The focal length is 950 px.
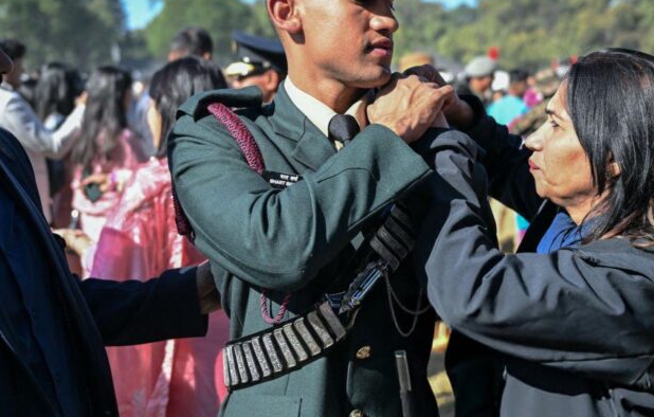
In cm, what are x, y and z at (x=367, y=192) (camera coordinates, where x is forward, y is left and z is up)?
(189, -8, 3)

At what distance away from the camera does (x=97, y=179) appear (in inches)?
235

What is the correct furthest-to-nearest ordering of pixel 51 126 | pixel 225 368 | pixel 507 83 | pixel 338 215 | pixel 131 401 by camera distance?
pixel 507 83 > pixel 51 126 > pixel 131 401 > pixel 225 368 > pixel 338 215

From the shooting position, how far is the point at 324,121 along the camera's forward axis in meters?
2.30

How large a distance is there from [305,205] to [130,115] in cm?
609

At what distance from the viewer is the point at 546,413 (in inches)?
80.3

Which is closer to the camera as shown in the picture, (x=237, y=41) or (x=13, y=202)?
(x=13, y=202)

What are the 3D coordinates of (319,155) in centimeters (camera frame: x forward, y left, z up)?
(222, 2, 12)

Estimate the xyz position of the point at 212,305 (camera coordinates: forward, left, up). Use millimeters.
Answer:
(2513, 307, -258)

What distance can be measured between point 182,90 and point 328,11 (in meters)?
2.17

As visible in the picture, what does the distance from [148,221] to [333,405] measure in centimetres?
194

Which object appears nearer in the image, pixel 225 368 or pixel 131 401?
pixel 225 368

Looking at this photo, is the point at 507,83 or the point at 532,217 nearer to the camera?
the point at 532,217

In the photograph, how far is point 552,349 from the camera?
6.41 feet

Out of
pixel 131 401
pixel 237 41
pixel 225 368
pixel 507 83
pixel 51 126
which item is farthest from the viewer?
pixel 507 83

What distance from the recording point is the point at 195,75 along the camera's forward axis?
4.33 meters

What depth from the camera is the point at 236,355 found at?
2.14m

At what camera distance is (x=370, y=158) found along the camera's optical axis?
6.29 ft

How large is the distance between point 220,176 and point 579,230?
82 centimetres

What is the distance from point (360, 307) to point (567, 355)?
17.5 inches

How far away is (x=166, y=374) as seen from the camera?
3768mm

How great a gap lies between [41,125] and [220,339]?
353 centimetres

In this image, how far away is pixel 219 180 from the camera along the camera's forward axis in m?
2.00
